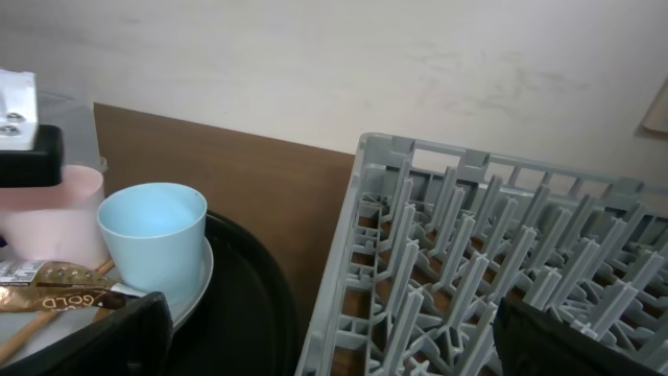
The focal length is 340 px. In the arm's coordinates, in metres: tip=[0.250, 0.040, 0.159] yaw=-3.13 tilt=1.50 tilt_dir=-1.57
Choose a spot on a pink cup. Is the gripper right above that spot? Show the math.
Pink cup: at (49, 230)
Where the gripper would land: below the image
Gap right in the image: about -0.198 m
Gap up in the image: about 0.135 m
Image right, in the arm's axes = (cos(yaw), sin(yaw)) = (cos(-3.13), sin(-3.13)) = (-1.000, -0.012)
Image up, in the arm's axes = (-sin(yaw), cos(yaw)) = (0.012, -1.000)
Move = gap right * image right + gap up * image up = -0.198 * (-1.000, -0.012) + 0.135 * (0.012, -1.000) = (0.200, -0.133) m
Target = tip + move = (0.250, 0.040) + (0.200, -0.133) = (0.450, -0.093) m
Distance to move = sqrt(0.200^2 + (-0.133)^2) = 0.240 m
Lined up (within 0.02 m)? 0.240 >= 0.02, so no
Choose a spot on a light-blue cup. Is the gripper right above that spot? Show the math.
Light-blue cup: at (151, 215)
Where the gripper would land: below the image
Gap right in the image: about -0.145 m
Gap up in the image: about 0.179 m
Image right, in the arm's axes = (cos(yaw), sin(yaw)) = (cos(-3.13), sin(-3.13)) = (-1.000, -0.012)
Image up, in the arm's axes = (-sin(yaw), cos(yaw)) = (0.012, -1.000)
Move = gap right * image right + gap up * image up = -0.145 * (-1.000, -0.012) + 0.179 * (0.012, -1.000) = (0.147, -0.177) m
Target = tip + move = (0.250, 0.040) + (0.147, -0.177) = (0.397, -0.137) m
Distance to move = sqrt(0.147^2 + (-0.177)^2) = 0.230 m
Lined up (within 0.02 m)? 0.230 >= 0.02, so no
